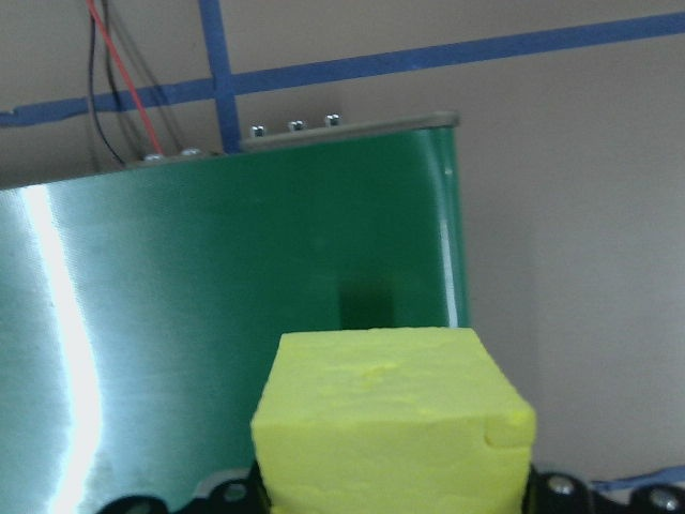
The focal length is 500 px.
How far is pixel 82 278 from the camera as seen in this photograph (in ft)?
0.62

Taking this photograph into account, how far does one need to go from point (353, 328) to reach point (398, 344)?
0.156 ft

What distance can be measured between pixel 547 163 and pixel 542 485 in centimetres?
17.9

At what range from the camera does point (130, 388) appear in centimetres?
19.5

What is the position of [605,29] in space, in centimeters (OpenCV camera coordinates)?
(12.5, -11.0, 23.8)

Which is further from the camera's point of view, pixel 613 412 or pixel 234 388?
pixel 613 412

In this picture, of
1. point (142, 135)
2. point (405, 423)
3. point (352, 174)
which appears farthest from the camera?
point (142, 135)

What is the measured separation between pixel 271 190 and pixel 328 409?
9.3cm

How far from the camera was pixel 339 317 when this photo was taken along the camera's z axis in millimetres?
191

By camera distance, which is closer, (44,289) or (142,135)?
(44,289)

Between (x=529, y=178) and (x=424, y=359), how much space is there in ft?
0.49

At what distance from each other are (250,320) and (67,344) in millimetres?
73

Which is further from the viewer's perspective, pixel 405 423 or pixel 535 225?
pixel 535 225

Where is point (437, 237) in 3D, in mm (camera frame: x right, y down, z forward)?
(34, -7, 186)

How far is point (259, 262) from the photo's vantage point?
18.7cm

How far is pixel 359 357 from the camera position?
140mm

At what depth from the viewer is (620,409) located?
0.27 m

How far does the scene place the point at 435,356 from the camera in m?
0.14

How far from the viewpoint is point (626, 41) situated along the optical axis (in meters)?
0.24

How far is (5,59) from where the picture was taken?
0.794 ft

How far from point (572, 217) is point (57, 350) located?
24.2 cm

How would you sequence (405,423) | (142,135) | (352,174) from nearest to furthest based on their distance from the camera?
(405,423) < (352,174) < (142,135)

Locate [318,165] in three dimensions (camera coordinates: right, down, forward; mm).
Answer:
(-10, -33, 181)
